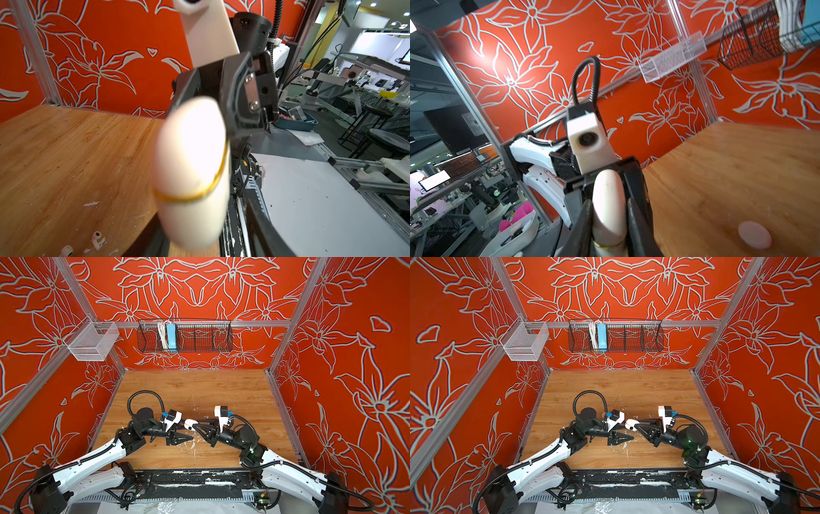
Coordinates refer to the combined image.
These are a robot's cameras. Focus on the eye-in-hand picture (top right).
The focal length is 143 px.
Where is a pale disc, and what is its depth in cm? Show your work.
Position in the image: (754, 234)
Edges: (749, 246), (760, 224)
Size in the image = √((760 - 749)² + (246 - 224)²) = 25 px
True size ≈ 4.9 cm
Depth = focal length · true size / size in the image = 143 · 4.9 / 25 = 28.0 cm
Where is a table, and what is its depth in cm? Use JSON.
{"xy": [731, 167], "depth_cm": 49.1}
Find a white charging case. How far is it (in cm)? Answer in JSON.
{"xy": [609, 189], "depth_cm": 8.4}
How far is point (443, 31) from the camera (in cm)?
57.6
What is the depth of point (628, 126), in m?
0.76
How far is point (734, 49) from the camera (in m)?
0.57
